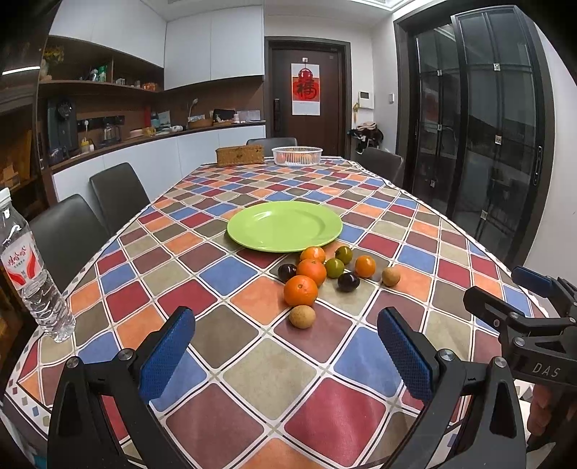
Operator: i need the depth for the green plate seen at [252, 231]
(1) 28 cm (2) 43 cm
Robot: (2) 43 cm
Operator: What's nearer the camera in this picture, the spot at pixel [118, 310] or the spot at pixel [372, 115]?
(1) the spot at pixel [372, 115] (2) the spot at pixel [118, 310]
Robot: (2) the spot at pixel [118, 310]
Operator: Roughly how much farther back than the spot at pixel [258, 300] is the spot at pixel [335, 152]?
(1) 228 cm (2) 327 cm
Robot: (1) 228 cm
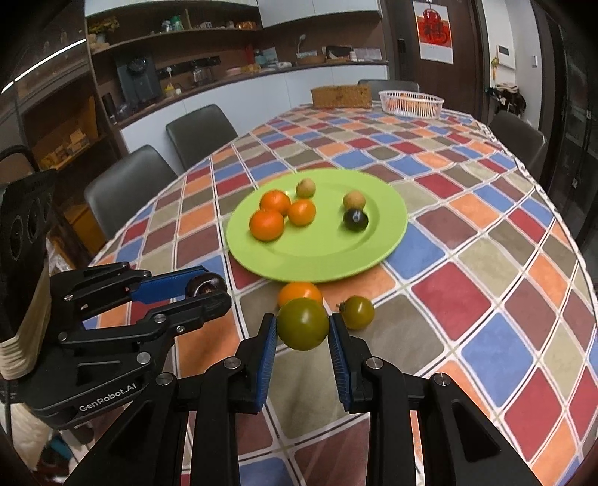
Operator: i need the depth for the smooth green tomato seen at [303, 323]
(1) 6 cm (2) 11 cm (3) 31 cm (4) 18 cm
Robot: (2) 11 cm
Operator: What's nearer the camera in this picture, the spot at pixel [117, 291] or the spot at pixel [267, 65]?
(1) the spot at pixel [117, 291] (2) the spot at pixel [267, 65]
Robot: (1) the spot at pixel [117, 291]
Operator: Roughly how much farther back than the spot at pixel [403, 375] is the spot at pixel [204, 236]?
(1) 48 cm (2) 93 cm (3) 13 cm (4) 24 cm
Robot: (4) 24 cm
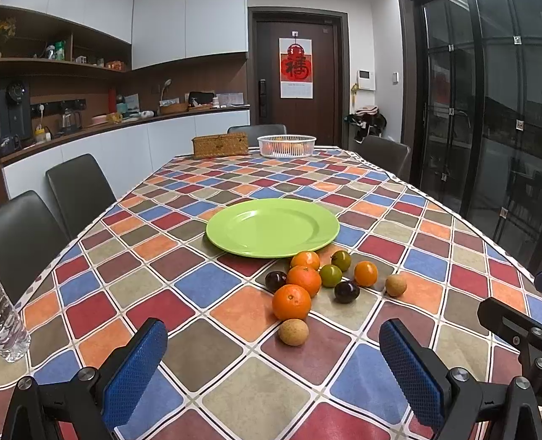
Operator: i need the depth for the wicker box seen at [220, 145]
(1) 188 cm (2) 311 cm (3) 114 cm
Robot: (3) 114 cm
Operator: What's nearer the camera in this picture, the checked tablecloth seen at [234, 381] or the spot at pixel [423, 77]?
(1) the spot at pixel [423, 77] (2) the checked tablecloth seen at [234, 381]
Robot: (2) the checked tablecloth seen at [234, 381]
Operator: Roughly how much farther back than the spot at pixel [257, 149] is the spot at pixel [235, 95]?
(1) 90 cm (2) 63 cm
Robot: (1) 90 cm
